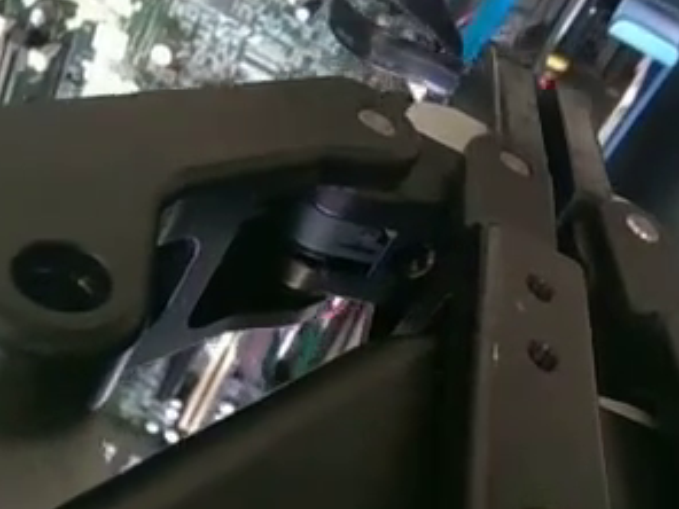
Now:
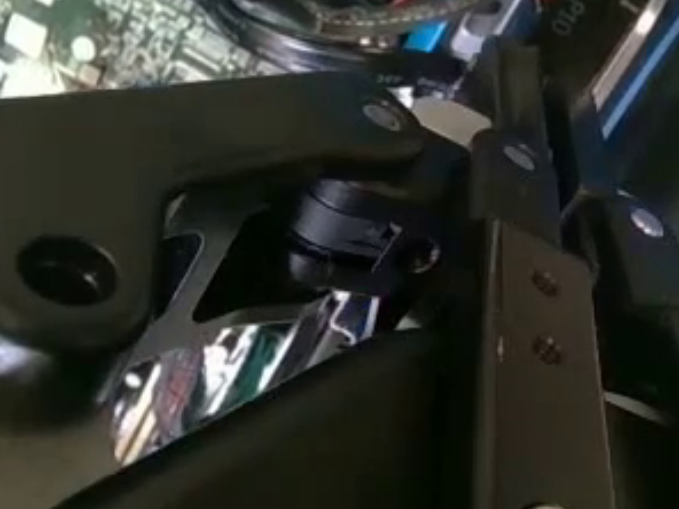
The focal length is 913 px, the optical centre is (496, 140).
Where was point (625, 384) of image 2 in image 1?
on the gripper
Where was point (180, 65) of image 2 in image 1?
[243, 66]
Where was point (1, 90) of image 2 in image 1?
[85, 88]
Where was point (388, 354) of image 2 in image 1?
on the gripper
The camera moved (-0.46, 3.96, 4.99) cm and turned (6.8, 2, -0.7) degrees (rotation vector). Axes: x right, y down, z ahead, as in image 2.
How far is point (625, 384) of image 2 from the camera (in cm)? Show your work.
In image 1: it moves with the camera, so can't triangulate
Depth: about 10.4 cm
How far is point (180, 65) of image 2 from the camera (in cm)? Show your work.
In image 1: (243, 66)
Lens distortion: small
Without the rotation = (243, 66) rotated by (-6.8, -2, 0.7) degrees = (209, 171)
Disparity in y = 171 - 65 = 106 px
Pixels from centre = 171 - 140 = 31 px
Depth = (focal length * move down - pixels from centre * move ahead) / disparity = (913 * 3.96 - 31 * 4.99) / 106 = (3615.48 - 154.69) / 106 = 3460.79 / 106 = 32.6 cm
